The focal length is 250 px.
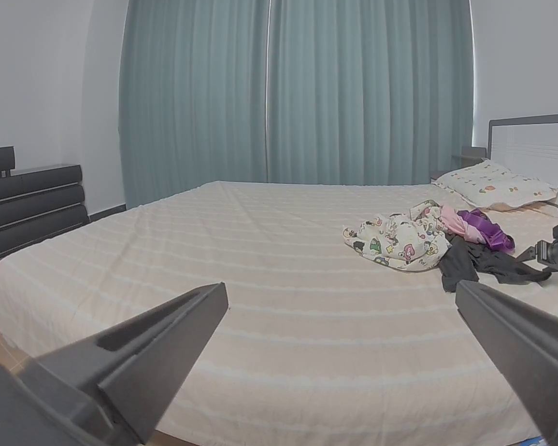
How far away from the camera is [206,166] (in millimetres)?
2217

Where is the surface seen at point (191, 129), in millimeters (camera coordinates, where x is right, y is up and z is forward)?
(-813, 793, 2142)

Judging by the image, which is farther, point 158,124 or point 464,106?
point 158,124

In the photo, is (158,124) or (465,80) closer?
(465,80)

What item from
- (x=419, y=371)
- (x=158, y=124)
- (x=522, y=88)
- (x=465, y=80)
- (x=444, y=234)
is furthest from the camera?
(x=158, y=124)

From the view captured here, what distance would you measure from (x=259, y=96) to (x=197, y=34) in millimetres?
868

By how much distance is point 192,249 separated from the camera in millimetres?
767

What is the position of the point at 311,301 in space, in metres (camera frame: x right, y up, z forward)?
(0.061, -0.161, 0.515)

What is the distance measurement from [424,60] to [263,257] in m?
1.872

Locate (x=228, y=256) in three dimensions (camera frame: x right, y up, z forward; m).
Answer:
(-0.141, -0.095, 0.722)

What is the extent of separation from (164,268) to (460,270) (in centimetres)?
72.2

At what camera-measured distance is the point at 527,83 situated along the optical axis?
0.770m

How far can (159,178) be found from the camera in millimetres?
2420

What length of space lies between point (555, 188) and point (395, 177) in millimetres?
1193

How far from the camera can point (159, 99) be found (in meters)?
2.135

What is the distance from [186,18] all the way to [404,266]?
101.41 inches

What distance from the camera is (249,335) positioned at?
1.429 ft

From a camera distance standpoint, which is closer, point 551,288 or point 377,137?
point 551,288

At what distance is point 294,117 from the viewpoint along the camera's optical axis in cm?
185.8

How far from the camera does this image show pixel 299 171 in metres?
2.000

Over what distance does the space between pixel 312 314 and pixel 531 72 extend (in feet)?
5.074

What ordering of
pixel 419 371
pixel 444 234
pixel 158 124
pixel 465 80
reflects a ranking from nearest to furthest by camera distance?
pixel 419 371
pixel 444 234
pixel 465 80
pixel 158 124

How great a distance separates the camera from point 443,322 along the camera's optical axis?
38.7 cm
